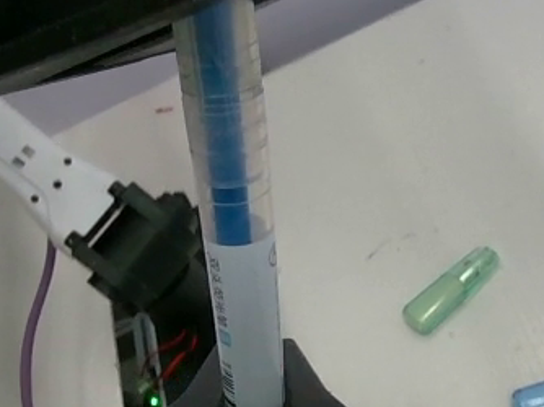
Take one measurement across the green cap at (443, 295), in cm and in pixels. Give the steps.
Real size ~ 8.5 cm
Opposite edges: (411, 326), (492, 251)
Size in the image = sqrt((492 - 411)**2 + (326 - 251)**2) = 110 px
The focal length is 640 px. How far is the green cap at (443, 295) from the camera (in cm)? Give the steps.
Depth = focal length * real size / size in the image = 640 * 8.5 / 110 = 49.5 cm
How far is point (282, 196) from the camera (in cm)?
59.6
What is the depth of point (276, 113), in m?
0.651
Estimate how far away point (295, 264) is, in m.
0.553
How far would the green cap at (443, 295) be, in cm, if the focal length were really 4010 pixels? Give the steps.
Depth = focal length * real size / size in the image = 4010 * 8.5 / 110 = 309.9 cm
